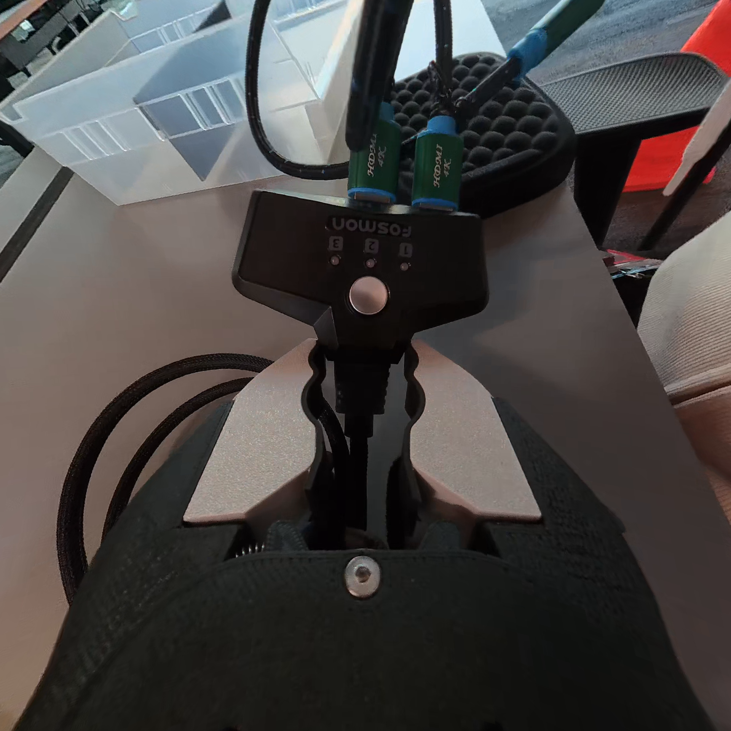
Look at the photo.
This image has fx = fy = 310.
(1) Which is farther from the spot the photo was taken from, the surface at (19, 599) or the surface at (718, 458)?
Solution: the surface at (19, 599)
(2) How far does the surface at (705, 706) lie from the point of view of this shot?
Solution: 9.2cm
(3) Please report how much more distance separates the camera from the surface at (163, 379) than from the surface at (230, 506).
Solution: 7.7cm
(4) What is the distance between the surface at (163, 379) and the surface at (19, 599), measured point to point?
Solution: 15.7cm
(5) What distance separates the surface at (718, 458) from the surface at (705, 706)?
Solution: 9.3cm
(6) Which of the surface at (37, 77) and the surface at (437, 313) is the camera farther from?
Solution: the surface at (37, 77)
